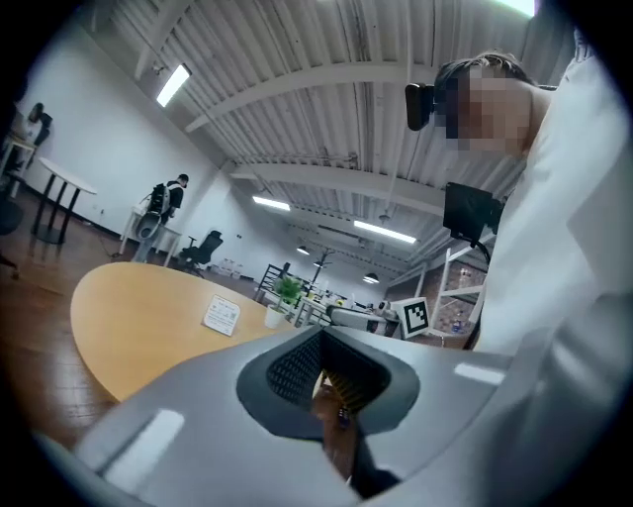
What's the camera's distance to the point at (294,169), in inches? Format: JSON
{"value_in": 110.7}
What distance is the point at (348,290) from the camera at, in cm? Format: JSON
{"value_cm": 472.2}
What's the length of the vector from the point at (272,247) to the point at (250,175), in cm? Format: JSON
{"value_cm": 318.3}
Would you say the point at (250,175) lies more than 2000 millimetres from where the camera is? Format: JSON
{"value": true}
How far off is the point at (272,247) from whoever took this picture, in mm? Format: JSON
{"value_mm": 5954}
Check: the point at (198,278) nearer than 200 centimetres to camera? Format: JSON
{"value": true}
